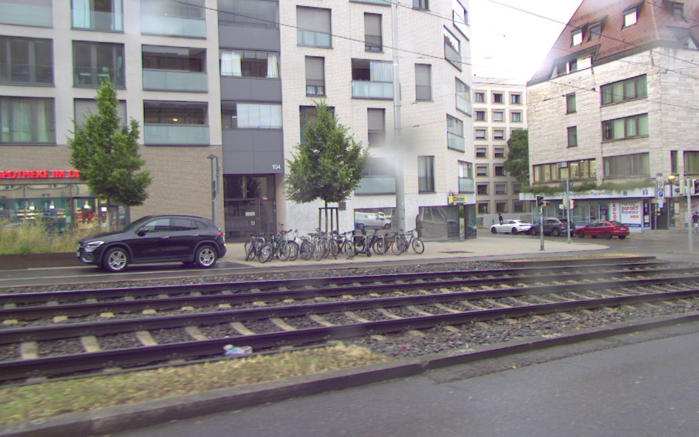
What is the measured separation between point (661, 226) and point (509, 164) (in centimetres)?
3483

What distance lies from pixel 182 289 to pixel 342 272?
12.8ft

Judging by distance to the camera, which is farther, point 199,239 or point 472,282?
point 199,239

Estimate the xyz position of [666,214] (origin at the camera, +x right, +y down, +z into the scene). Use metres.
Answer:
(26.58, -0.33, 46.46)

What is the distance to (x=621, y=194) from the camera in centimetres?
4751

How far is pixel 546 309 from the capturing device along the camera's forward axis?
8.95 meters

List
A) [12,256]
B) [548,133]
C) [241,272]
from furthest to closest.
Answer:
[548,133]
[12,256]
[241,272]

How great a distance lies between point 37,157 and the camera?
24285mm

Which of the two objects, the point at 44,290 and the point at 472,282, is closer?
the point at 44,290

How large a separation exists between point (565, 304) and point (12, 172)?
25.1 meters

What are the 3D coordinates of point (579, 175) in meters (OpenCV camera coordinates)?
(21.49, -3.99, 50.90)

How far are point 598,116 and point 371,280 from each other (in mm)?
44190

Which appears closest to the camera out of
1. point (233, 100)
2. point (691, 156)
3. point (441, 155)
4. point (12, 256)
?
point (12, 256)

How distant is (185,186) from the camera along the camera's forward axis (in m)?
27.4

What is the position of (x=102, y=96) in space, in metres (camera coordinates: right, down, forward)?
(-9.55, -4.54, 18.98)

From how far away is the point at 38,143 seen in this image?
24.2 metres

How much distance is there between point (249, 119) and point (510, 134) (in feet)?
194

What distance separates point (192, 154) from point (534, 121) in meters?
40.3

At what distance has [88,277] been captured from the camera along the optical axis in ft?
38.9

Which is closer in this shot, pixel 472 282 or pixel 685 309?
pixel 685 309

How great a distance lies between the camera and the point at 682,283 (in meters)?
13.8

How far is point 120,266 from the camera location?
14.4 metres

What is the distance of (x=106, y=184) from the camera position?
19494 mm
